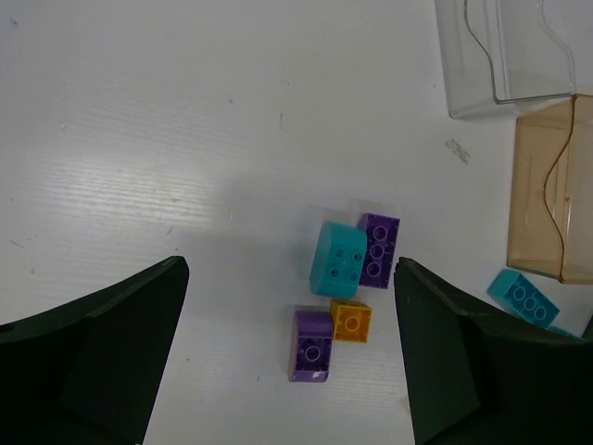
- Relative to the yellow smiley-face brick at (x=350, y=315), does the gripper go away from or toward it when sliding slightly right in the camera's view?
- Toward
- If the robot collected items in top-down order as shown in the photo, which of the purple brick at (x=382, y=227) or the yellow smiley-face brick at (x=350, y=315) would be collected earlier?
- The purple brick
